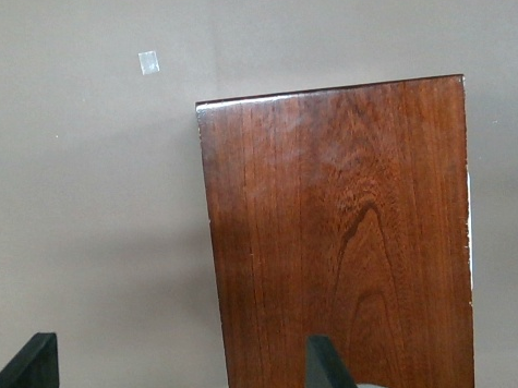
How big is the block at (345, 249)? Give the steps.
True size ≈ 29.8 cm
Edges: (328, 88), (360, 382)
Size in the image = √((360 − 328)² + (382 − 88)²) = 296 px
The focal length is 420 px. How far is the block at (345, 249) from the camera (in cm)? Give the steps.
Distance = focal length × true size ÷ size in the image = 420 × 29.8 ÷ 296 = 42.3 cm
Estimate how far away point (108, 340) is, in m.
0.635
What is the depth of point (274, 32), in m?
0.586
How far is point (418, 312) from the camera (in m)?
0.423
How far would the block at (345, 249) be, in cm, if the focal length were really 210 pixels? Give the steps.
Distance = focal length × true size ÷ size in the image = 210 × 29.8 ÷ 296 = 21.1 cm
